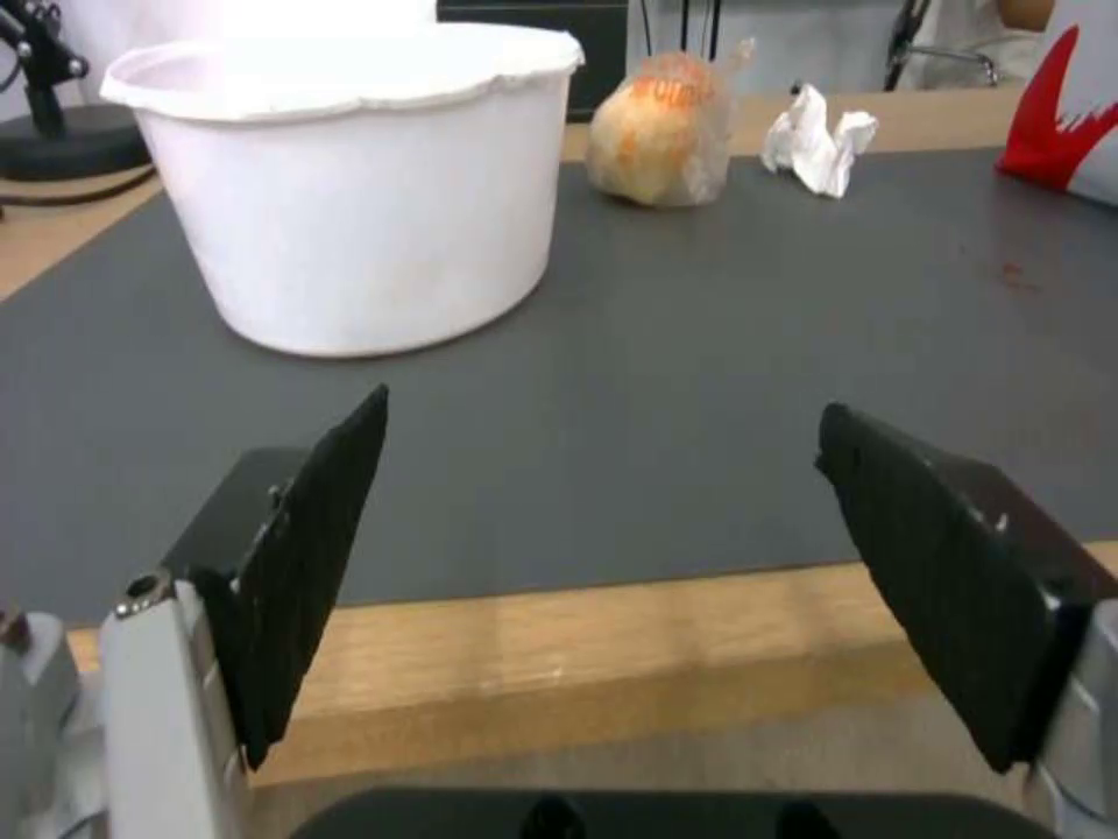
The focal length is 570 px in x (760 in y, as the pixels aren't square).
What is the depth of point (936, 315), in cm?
29.2
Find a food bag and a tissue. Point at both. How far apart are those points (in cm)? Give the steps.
Food bag: at (658, 153), depth ~ 38.3 cm
Tissue: at (801, 147), depth ~ 44.3 cm
Offset in the image plane ~ 12.6 cm
Depth offset = 44.3 - 38.3 = 6.0 cm
Total distance = sqrt(offset in the image plane**2 + depth offset**2) = sqrt(12.6**2 + 6.0**2) = 14.0 cm
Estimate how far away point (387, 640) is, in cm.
16.0
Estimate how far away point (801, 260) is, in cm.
34.3
